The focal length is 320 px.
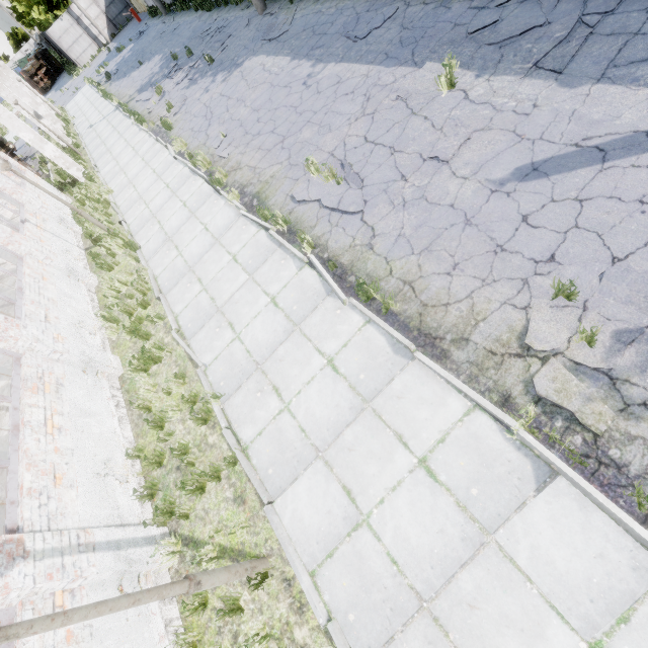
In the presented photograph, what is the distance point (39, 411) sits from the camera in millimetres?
5473

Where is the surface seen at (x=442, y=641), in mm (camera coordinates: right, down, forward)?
(1197, 3194, 3260)

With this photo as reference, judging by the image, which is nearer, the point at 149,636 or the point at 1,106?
the point at 149,636

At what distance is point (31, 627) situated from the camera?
2219 millimetres

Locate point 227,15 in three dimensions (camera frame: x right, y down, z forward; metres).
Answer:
(-5.26, -16.77, 17.62)

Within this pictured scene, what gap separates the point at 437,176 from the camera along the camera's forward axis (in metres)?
5.90

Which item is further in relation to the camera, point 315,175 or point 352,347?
point 315,175

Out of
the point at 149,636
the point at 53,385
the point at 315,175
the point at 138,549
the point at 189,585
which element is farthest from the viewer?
the point at 315,175

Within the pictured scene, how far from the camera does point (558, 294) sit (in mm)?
4027

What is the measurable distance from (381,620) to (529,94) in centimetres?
821

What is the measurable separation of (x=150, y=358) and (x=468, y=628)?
6.93 m

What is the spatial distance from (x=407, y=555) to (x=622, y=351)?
10.9 ft

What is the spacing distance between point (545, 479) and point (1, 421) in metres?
9.94

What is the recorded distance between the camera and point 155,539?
5004 millimetres

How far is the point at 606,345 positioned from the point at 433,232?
9.34 ft

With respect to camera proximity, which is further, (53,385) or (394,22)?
(394,22)

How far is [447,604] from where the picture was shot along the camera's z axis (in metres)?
3.36

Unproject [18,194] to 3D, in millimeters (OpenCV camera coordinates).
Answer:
(-10953, -4632, 11625)

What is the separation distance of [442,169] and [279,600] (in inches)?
280

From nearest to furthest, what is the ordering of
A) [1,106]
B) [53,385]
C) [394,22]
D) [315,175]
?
1. [53,385]
2. [315,175]
3. [394,22]
4. [1,106]

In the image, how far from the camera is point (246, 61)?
13.2 meters

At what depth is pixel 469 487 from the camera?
370cm

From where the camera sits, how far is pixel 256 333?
630 cm
